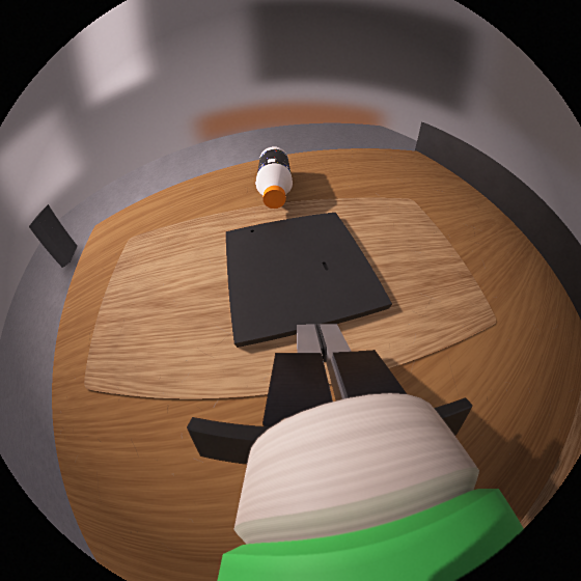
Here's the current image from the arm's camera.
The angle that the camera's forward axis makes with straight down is 34°.
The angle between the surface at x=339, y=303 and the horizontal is 0°.
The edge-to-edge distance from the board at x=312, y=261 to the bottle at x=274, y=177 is 23 mm.
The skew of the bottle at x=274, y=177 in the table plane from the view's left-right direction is 86°.
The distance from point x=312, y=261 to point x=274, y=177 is 139 mm.
